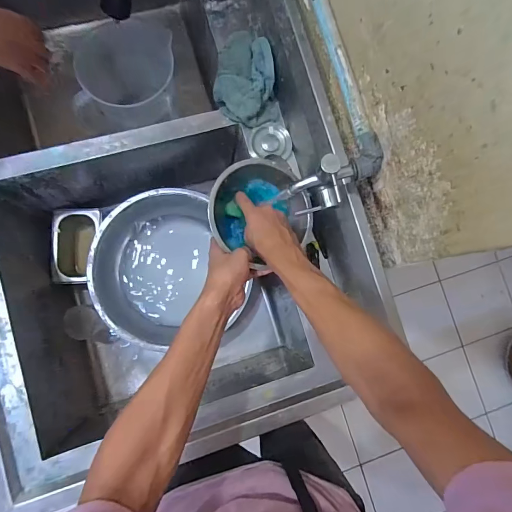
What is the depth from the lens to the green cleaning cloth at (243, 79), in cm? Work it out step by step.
Edges: (251, 31), (237, 123)
Actual span across the view ≈ 18.2 cm
Apparent span = √((251 − 237)² + (123 − 31)²) = 93 px
Focal length ≈ 350 px
Distance = focal length × actual span ÷ apparent span = 350 × 18.2 ÷ 93 = 68.5 cm
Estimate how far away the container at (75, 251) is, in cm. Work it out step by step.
Edges: (77, 209), (75, 284)
Actual span across the view ≈ 18.8 cm
Apparent span = √((77 − 75)² + (284 − 209)²) = 75 px
Distance = focal length × actual span ÷ apparent span = 350 × 18.8 ÷ 75 = 87.7 cm
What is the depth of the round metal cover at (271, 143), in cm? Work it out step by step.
Edges: (250, 142), (292, 142)
Actual span across the view ≈ 8.3 cm
Apparent span = 292 − 250 = 42 px
Distance = focal length × actual span ÷ apparent span = 350 × 8.3 ÷ 42 = 69.2 cm
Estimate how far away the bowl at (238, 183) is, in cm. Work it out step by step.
Edges: (208, 205), (311, 205)
Actual span across the view ≈ 16.8 cm
Apparent span = 311 − 208 = 103 px
Distance = focal length × actual span ÷ apparent span = 350 × 16.8 ÷ 103 = 57.1 cm
